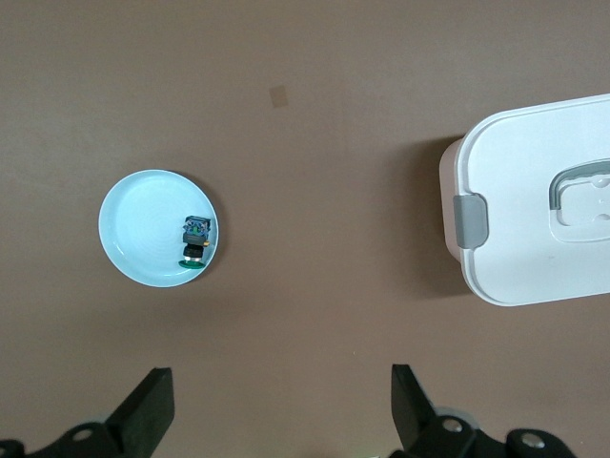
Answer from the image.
Give the pixel coordinates of the box. Answer "n/a" if you can't see it. (x=534, y=211)
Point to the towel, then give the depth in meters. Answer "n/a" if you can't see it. n/a
